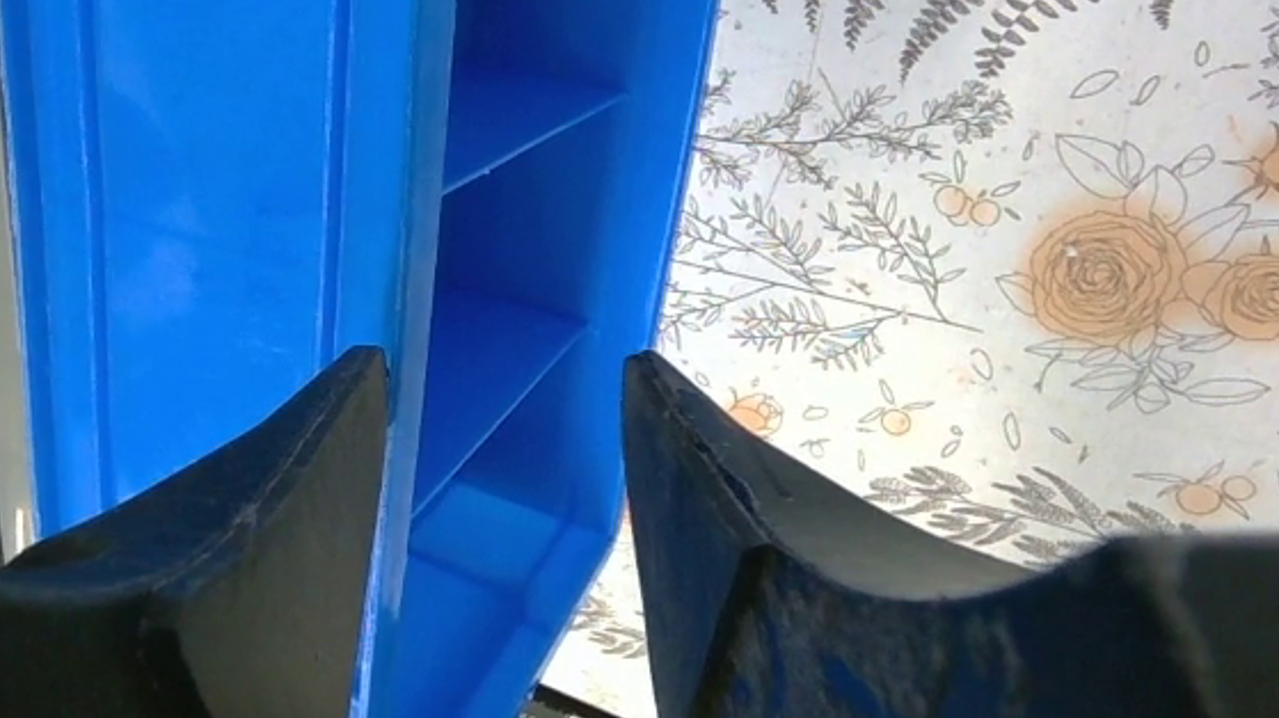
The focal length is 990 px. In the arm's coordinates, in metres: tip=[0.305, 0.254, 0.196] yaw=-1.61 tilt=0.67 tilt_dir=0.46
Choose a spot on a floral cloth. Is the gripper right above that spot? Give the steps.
Floral cloth: at (1067, 296)
Going straight down, the gripper lands at: (718, 142)
Offset right in the picture ≈ 0.107 m
Offset up in the picture ≈ -0.040 m
Picture right, in the arm's axes = (cos(yaw), sin(yaw)) = (cos(-1.61), sin(-1.61)) = (-0.039, -0.999)
Picture up, in the arm's axes = (-sin(yaw), cos(yaw)) = (0.999, -0.039)
Move = offset right * picture right + offset up * picture up = 0.107 * (-0.039, -0.999) + (-0.040) * (0.999, -0.039) = (-0.044, -0.105) m
New position = tip + move = (0.305, 0.254) + (-0.044, -0.105) = (0.261, 0.149) m
Distance to move = sqrt((-0.044)^2 + (-0.105)^2) = 0.114 m
Lined up (within 0.02 m)? 0.114 >= 0.02, so no
